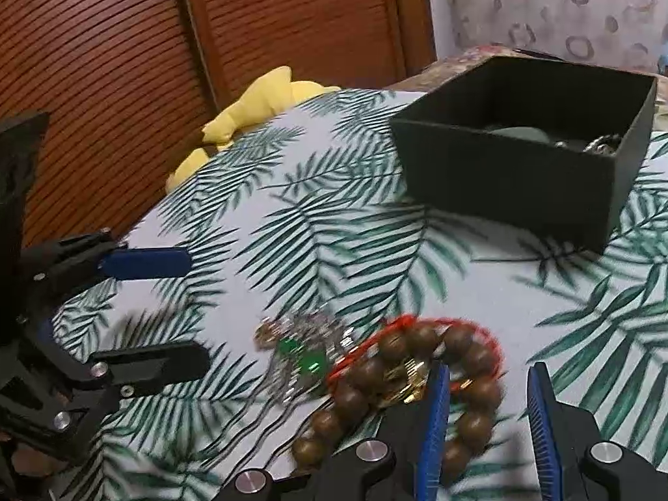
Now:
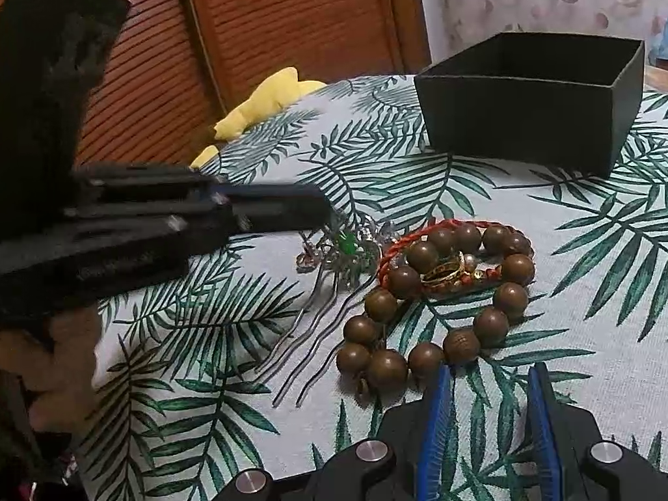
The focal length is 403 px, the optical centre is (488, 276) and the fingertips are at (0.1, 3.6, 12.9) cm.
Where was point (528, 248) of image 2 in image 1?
[496, 364]
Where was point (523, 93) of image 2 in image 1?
[512, 155]
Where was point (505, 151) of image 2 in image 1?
[489, 213]
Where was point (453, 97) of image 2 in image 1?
[433, 150]
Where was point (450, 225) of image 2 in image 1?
[404, 327]
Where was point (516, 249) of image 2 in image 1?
[481, 367]
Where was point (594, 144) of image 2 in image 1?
[590, 215]
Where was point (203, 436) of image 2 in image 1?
out of view
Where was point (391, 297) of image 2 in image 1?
[358, 393]
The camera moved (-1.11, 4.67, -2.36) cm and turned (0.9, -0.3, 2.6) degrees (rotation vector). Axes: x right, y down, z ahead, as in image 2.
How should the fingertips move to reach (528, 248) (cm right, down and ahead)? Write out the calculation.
Match in image 1: (496, 364)
Lens distortion: small
Without the rotation = (496, 364) rotated by (-0.9, 0.3, -2.6) degrees = (502, 370)
Parallax in y = 370 - 248 = 122 px
Pixels from centre = 370 - 276 = 94 px
Depth = (focal length · move down - pixels from centre · move ahead) / parallax = (403 · 4.67 - 94 · (-2.36)) / 122 = (1882.01 - (-221.84)) / 122 = 2103.85 / 122 = 17.2 cm
Right of the camera = (x - centre x) · depth / focal length = (528 - 488) · 17.2 / 403 = 1.7 cm
Down from the camera = (y - centre y) · depth / focal length = (248 - 276) · 17.2 / 403 = -1.2 cm
From the fingertips = (right, down, depth) - fingertips = (1.7, -1.2, 17.2) - (0.1, 3.6, 12.9) = (1.6, -4.8, 4.3) cm
Between the fingers? no
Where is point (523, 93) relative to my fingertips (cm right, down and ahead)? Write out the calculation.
Match in image 1: (512, 155)
Lens distortion: too large to triangulate
Depth ≈ 20.9 cm
Right of the camera ≈ 2.0 cm
Down from the camera ≈ -10.3 cm
From the fingertips = (right, down, depth) - fingertips = (2.0, -10.3, 20.9) - (0.1, 3.6, 12.9) = (1.9, -13.9, 8.0) cm
Between the fingers? no
